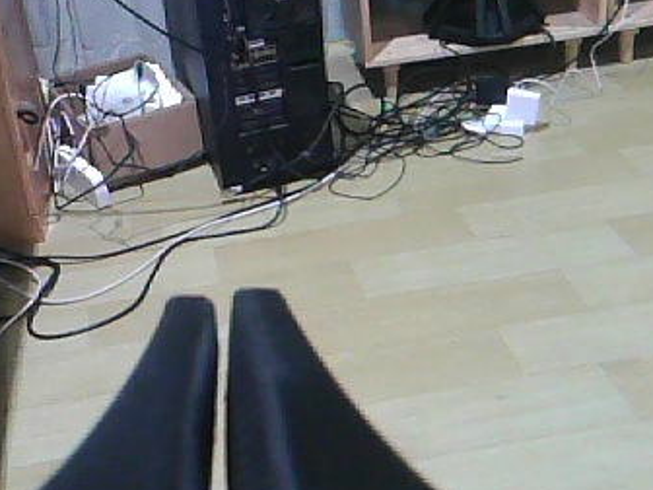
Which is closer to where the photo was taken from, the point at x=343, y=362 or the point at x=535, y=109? The point at x=343, y=362.
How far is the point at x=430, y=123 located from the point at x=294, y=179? 0.37 m.
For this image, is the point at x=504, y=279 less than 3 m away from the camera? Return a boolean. True
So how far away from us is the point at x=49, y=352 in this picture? 1.61 m.
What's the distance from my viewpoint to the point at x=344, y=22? 2.53 m.
